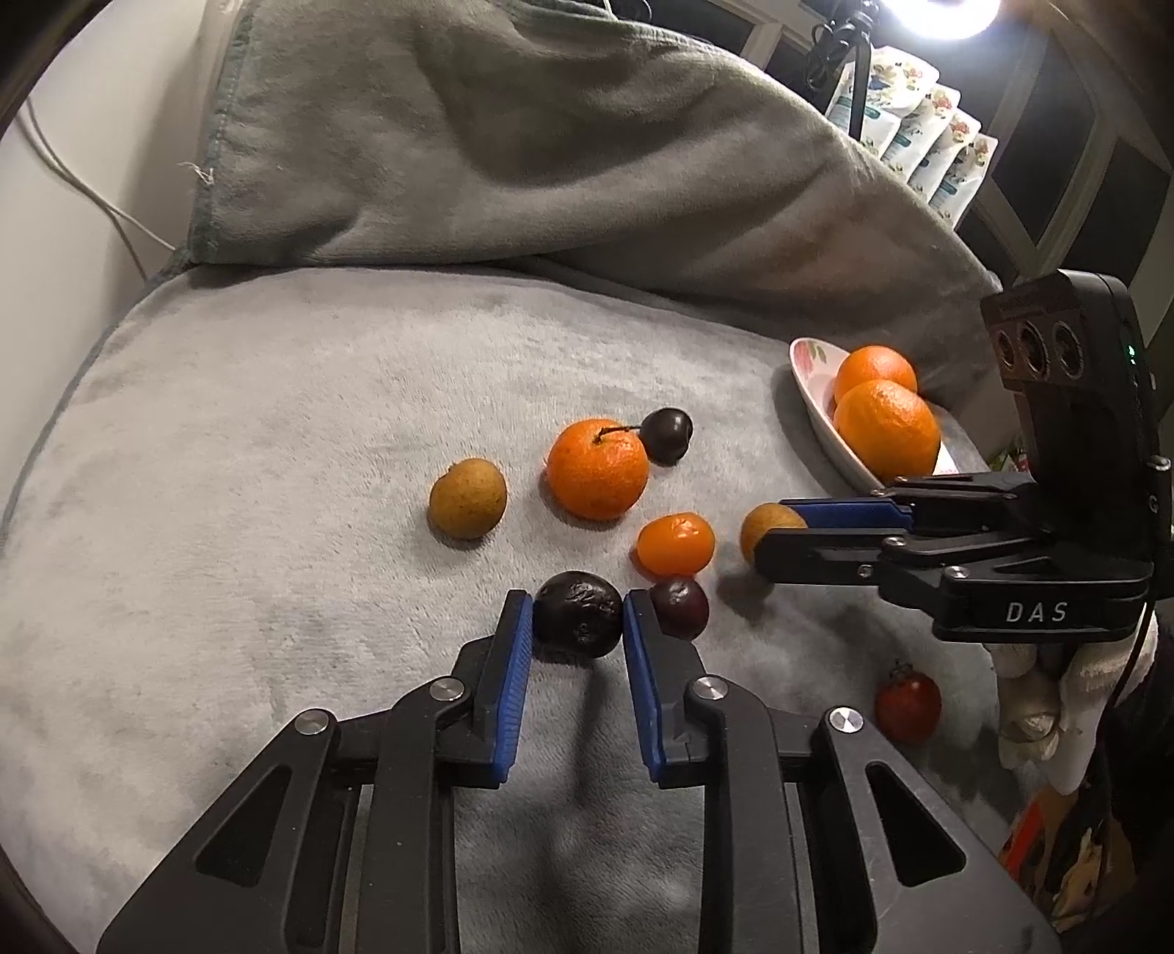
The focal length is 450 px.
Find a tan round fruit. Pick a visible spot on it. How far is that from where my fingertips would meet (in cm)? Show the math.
Where the fingertips would meet: pixel (578, 605), depth: about 13.1 cm
Tan round fruit: pixel (467, 497), depth: about 13.4 cm
Ahead = object depth - fingertip depth = 13.4 - 13.1 = 0.3 cm
Right of the fingertips: about -3.3 cm
Down from the fingertips: about -3.2 cm
Distance = sqrt(ahead^2 + right^2 + down^2) = sqrt(0.3^2 + (-3.3)^2 + (-3.2)^2) = 4.6 cm
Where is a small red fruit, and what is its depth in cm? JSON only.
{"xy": [908, 706], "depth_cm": 12.6}
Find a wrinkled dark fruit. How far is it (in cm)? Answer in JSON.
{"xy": [577, 613], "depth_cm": 11.7}
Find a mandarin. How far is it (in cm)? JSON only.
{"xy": [599, 467], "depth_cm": 15.1}
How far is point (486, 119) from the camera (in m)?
0.192
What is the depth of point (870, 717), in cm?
13.9
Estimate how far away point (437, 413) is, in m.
0.175
